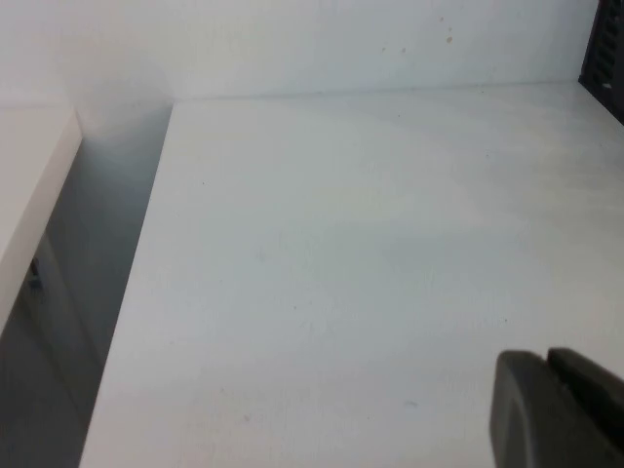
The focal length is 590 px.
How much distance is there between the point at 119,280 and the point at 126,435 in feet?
1.431

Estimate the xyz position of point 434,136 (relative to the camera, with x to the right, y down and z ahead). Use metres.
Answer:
(0.111, -0.098, 0.524)

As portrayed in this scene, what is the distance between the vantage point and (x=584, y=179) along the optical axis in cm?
47.2

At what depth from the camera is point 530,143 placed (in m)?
0.518

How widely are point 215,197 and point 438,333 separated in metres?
0.197

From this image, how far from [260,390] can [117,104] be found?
0.366 metres

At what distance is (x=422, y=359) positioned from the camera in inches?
12.59

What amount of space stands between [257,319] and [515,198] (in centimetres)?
22.8

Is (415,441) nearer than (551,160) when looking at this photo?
Yes

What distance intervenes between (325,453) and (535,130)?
1.270ft

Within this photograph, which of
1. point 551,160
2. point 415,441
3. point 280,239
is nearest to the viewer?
point 415,441

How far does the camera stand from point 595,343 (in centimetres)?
33.1

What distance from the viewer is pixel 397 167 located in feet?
1.584

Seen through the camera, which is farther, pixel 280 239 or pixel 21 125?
pixel 21 125

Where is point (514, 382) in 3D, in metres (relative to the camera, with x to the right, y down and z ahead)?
(0.034, 0.023, 0.100)

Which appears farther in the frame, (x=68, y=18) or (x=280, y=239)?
(x=68, y=18)

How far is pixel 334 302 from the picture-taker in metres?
0.354

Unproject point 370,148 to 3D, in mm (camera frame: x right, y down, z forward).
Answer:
(52, -84, 506)

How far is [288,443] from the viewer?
277 mm

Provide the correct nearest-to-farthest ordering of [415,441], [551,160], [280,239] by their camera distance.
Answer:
[415,441]
[280,239]
[551,160]

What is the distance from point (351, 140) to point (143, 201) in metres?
0.245

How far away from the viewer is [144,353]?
319 mm

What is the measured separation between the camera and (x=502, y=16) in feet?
1.820
